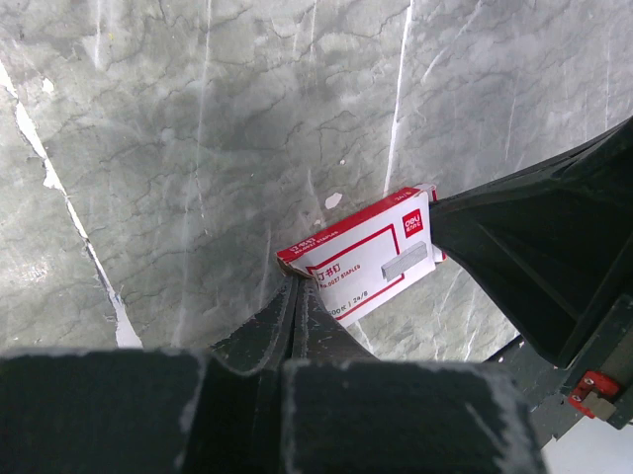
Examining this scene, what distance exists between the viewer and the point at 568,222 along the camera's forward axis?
0.375 ft

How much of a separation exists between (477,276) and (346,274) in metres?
0.052

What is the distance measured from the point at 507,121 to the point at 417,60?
67 mm

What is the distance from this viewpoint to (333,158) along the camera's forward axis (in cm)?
14.9

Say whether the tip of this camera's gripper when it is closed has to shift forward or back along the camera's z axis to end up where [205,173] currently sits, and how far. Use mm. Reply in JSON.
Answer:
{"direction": "back", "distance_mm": 23}

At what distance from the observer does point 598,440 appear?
1.173 ft

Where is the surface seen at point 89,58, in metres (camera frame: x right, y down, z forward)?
(-0.061, -0.049, 0.104)

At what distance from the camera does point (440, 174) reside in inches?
7.03

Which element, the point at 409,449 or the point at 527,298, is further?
the point at 527,298

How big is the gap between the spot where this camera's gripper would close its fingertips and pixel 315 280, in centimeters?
0.8

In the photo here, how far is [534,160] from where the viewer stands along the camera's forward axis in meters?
0.211

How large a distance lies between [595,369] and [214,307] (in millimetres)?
119

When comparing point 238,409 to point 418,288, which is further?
point 418,288

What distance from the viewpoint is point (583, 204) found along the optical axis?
10.8cm

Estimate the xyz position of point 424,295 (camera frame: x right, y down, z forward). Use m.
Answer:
(0.055, 0.028, 0.194)

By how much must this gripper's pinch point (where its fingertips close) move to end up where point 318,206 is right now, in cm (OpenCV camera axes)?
(0.7, -3.0, 0.1)

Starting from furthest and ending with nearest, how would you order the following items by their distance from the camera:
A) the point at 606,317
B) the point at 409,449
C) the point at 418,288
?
1. the point at 418,288
2. the point at 606,317
3. the point at 409,449

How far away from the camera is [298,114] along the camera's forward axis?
13.7cm

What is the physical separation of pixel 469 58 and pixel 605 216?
100 millimetres

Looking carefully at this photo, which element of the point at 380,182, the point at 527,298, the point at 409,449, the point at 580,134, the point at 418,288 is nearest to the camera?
the point at 409,449

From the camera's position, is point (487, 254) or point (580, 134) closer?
point (487, 254)

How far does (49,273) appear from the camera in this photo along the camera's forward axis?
11.1cm

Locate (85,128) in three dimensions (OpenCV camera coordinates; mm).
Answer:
(-64, -31, 107)

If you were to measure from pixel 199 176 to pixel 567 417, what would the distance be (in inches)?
13.50

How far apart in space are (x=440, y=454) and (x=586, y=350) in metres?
0.101

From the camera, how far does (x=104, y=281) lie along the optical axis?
119 millimetres

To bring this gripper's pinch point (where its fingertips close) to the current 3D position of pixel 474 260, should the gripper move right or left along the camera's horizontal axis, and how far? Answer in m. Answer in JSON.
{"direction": "right", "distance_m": 0.069}
